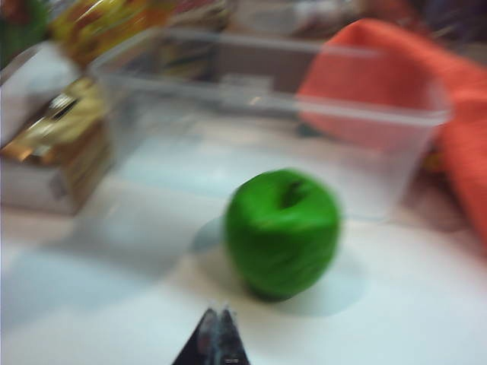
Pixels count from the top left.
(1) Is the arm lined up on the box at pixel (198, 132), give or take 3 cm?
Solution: No
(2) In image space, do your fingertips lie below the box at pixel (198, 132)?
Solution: Yes.
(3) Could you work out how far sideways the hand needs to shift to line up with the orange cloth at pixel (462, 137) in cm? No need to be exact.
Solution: To line the gripper up with the orange cloth at pixel (462, 137), it needs to move 17 cm to the right.
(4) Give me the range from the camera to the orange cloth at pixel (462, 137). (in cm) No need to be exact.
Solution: From where the picture was taken, the orange cloth at pixel (462, 137) is about 28 cm away.
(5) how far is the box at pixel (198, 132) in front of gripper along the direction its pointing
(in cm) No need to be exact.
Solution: Looking down the gripper's axis, the fingertips are behind the box at pixel (198, 132) by 21 cm.
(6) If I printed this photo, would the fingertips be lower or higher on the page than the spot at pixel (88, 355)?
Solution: The fingertips are higher in the photo.
